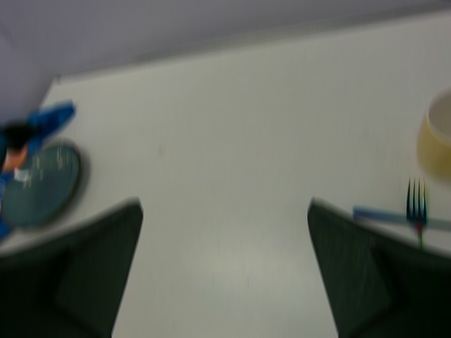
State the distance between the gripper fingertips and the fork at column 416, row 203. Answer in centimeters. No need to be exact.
Roughly 32 cm

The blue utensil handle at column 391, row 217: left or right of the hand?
Right

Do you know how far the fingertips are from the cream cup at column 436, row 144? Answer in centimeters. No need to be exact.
Roughly 28 cm

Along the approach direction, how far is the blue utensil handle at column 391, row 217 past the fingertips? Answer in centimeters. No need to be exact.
Roughly 10 cm

